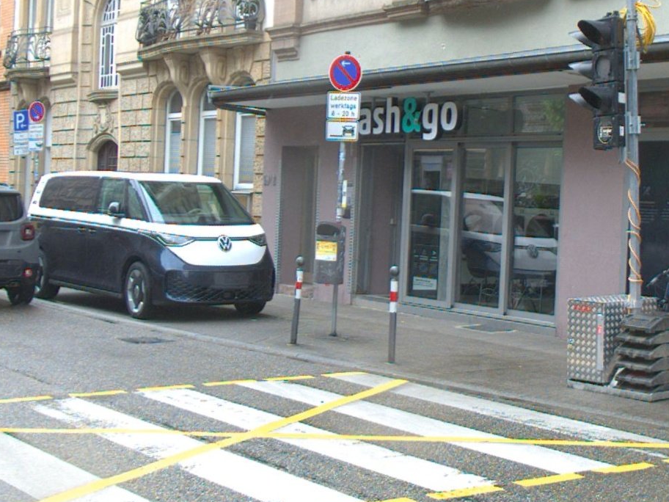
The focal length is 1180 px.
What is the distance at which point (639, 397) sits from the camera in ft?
33.6

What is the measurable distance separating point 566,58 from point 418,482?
711 cm

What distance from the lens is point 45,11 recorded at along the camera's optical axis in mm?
29498

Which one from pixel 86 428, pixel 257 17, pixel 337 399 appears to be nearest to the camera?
pixel 86 428

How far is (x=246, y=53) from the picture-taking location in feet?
69.2

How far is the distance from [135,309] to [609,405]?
7.81 metres

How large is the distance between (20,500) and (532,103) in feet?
38.0

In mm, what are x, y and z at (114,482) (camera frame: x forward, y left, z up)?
(6781, 1242, -1250)

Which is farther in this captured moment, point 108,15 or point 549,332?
point 108,15

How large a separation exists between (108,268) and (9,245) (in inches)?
54.0

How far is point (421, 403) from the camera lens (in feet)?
31.8

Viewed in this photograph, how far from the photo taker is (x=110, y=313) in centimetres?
1649

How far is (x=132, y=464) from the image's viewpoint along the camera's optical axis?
24.0ft

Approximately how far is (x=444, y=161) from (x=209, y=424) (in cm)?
888

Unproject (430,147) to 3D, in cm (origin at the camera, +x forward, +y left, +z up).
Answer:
(1654, -134, 139)

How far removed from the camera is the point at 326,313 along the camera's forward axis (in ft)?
55.7

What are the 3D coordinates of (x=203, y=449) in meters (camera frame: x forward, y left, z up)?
(7.74, 0.85, -1.23)

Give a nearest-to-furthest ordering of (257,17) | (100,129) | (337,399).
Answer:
1. (337,399)
2. (257,17)
3. (100,129)

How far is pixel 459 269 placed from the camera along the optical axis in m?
16.3

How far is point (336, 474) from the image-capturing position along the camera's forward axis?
7.11 metres

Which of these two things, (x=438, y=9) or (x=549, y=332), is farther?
(x=438, y=9)

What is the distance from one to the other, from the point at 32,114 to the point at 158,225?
10.2 m

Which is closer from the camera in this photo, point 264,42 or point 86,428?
point 86,428
